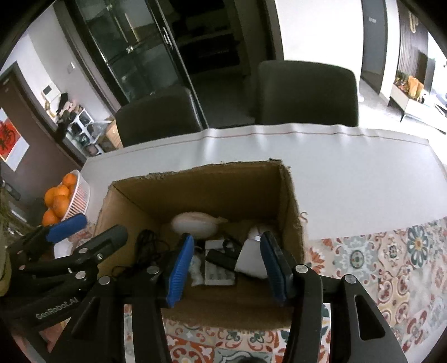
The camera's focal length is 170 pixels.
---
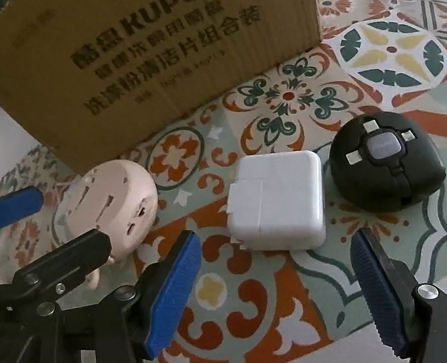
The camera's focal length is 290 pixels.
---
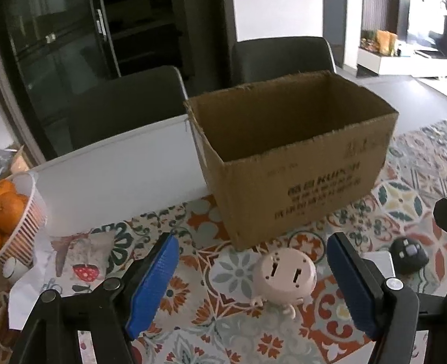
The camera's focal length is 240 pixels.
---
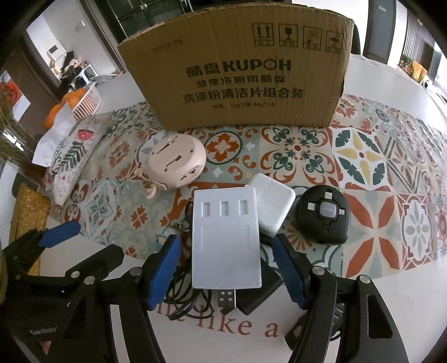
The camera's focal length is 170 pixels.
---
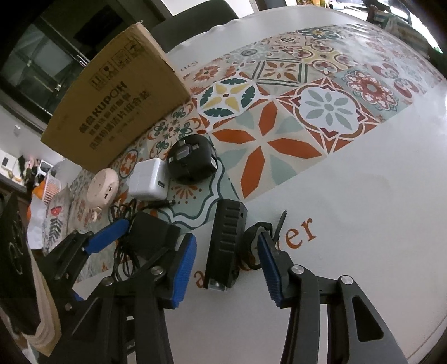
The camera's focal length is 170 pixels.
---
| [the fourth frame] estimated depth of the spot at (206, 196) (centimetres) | 13.0 |
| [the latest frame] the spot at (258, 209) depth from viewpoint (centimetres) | 14.5 |
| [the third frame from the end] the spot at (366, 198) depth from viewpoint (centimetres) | 32.9 |
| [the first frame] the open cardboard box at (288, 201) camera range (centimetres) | 15.6 |
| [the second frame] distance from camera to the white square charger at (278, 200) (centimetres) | 12.8 |
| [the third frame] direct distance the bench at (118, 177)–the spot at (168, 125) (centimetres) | 18.7 |
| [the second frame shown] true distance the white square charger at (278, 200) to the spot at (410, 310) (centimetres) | 7.5 |
